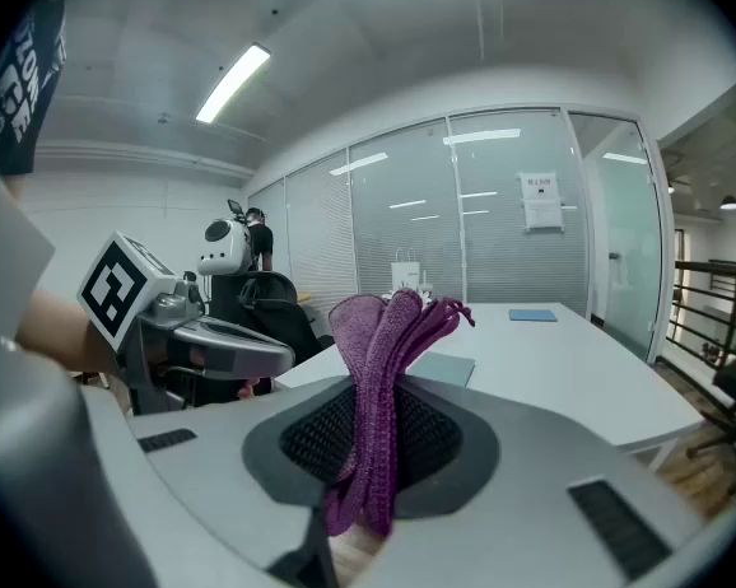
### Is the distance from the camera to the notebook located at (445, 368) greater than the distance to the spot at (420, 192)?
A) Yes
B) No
B

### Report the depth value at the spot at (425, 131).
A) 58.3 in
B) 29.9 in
A

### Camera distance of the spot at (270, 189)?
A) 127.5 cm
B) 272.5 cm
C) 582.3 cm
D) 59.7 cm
B

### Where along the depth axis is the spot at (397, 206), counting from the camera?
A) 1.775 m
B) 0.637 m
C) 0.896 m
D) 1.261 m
A

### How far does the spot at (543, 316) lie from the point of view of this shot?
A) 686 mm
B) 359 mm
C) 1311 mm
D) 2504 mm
A

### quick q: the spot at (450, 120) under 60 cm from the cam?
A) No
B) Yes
A

